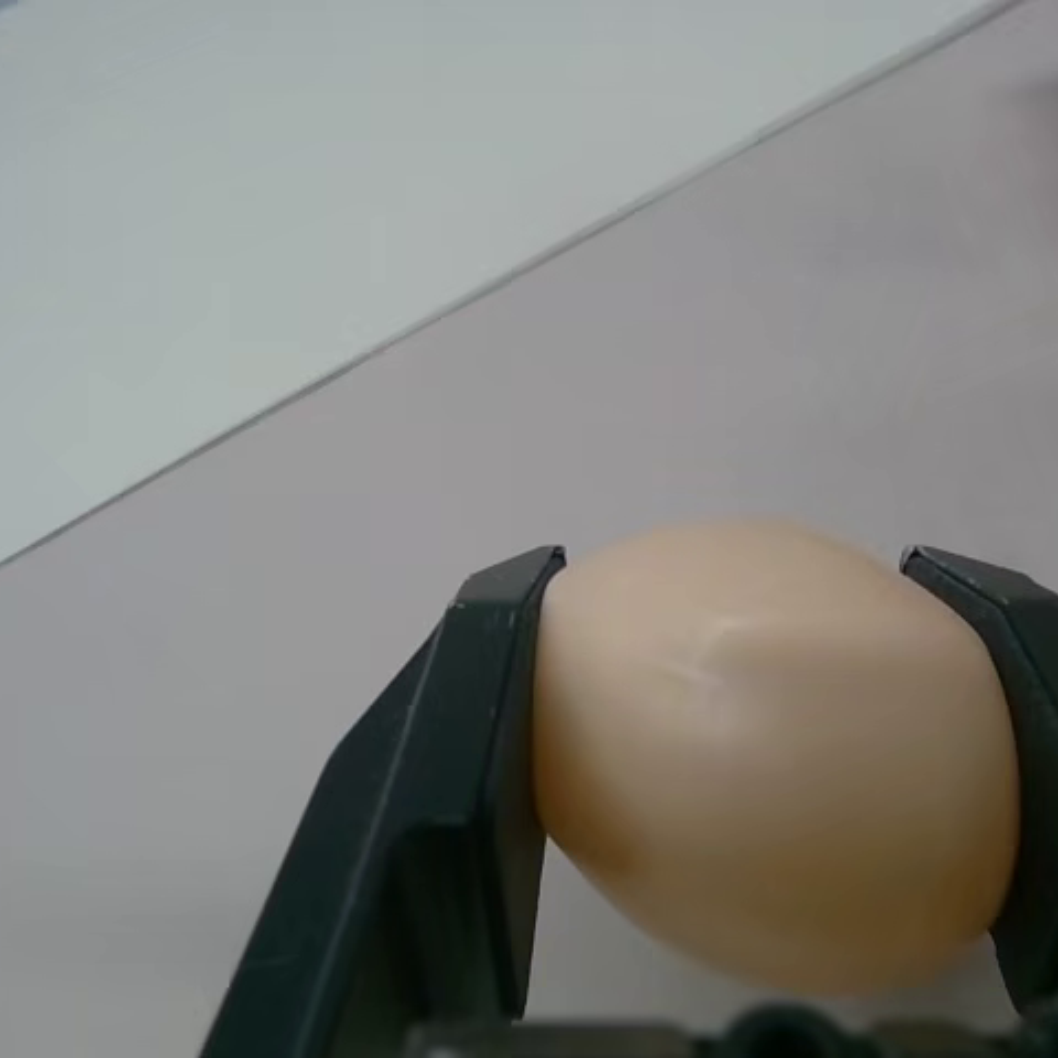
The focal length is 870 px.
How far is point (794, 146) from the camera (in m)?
0.173
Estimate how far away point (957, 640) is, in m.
0.073
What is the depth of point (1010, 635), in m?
0.075
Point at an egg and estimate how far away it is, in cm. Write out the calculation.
Pixel: (776, 743)
Opposite edges: (534, 758), (1015, 758)
Span in the image = 1015 - 534 = 481 px
True span ≈ 3.9 cm
Depth = focal length × true span / span in the image = 870 × 3.9 / 481 = 7.1 cm
